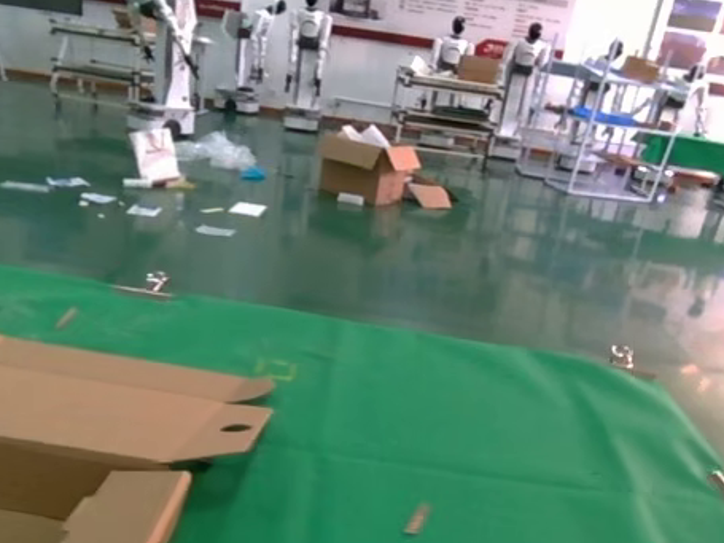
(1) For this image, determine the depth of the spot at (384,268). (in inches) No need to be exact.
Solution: 128 inches
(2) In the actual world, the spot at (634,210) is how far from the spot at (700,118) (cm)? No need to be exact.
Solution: 122 centimeters
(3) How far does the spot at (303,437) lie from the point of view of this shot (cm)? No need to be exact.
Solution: 52 centimeters
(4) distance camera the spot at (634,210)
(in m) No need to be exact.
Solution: 4.88 meters
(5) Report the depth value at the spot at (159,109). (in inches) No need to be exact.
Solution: 194 inches
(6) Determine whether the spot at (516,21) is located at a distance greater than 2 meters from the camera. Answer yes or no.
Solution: yes
